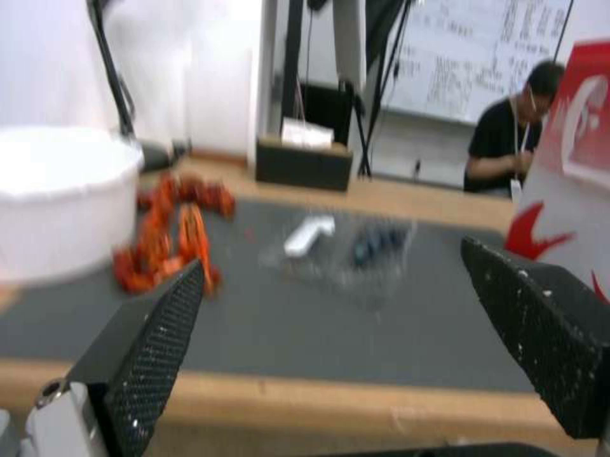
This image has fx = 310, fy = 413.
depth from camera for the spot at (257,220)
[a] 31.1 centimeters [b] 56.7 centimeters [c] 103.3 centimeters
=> b
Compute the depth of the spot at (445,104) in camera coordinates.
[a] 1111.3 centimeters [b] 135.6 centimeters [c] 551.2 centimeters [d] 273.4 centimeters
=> d
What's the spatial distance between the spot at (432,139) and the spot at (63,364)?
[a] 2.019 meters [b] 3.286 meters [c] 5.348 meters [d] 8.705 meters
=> b
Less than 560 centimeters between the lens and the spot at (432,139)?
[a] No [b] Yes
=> b
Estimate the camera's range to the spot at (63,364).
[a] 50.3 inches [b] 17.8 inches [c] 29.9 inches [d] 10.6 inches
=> d
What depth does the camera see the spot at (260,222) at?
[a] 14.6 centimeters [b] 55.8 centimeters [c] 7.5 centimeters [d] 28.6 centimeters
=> b
